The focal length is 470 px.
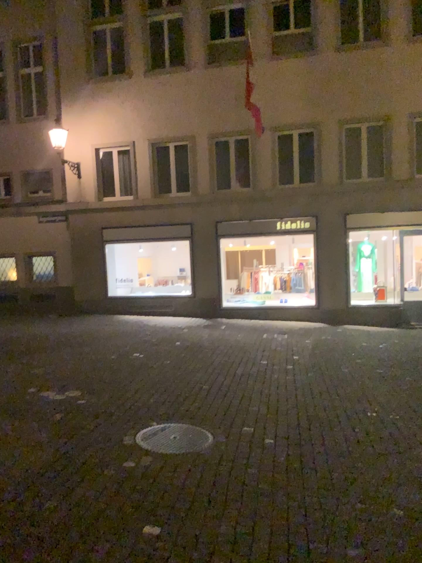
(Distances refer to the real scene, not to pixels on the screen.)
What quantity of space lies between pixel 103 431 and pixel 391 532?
2.59 m

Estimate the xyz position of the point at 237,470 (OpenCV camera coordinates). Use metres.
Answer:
(0.22, 1.60, 3.84)

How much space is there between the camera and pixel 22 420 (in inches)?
177

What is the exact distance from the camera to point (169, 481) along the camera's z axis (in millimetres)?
3623

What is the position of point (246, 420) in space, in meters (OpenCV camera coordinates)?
(0.38, 1.51, 4.89)

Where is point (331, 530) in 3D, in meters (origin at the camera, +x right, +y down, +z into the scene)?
(0.78, 1.64, 3.03)

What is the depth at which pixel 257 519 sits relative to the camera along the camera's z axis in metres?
3.14

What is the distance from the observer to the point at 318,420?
499 cm

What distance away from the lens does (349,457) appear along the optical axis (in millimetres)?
4156

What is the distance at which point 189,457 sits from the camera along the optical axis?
13.3 ft

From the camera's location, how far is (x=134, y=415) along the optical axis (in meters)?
4.80

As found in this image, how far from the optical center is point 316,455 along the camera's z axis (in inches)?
165

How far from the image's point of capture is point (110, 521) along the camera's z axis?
3.06 m

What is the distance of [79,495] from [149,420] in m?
1.42
